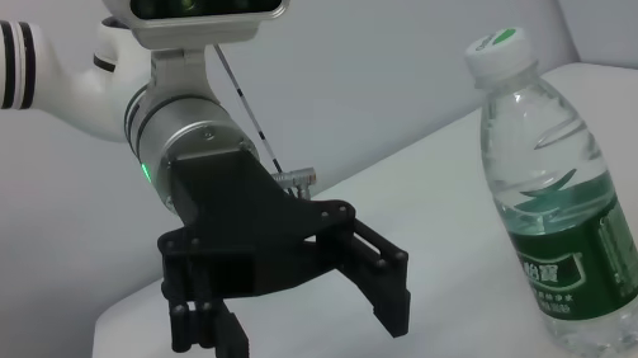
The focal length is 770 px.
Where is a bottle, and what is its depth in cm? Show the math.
Position in the image: (549, 182)
Edges: (491, 35), (618, 353)
Size in pixels = √((618 − 491)² + (353 − 35)²) = 342 px
Actual size ≈ 17.8 cm
Distance from the camera = focal length × actual size ÷ size in pixels = 770 × 17.8 ÷ 342 = 40.1 cm
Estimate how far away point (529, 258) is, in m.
0.40
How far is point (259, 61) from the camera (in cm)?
80.3
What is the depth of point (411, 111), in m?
0.87
